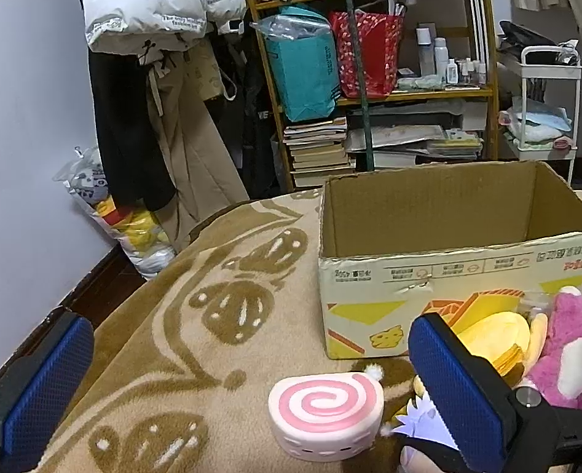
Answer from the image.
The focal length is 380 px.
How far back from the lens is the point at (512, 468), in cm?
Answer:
Depth: 5.1 centimetres.
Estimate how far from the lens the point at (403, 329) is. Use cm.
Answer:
Approximately 29.7 centimetres.
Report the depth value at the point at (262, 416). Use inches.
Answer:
Approximately 11.6 inches.
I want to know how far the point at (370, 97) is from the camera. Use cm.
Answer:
103.0 centimetres from the camera.
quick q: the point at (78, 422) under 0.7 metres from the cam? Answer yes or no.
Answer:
Yes
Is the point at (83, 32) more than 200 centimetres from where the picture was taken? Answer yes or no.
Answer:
No
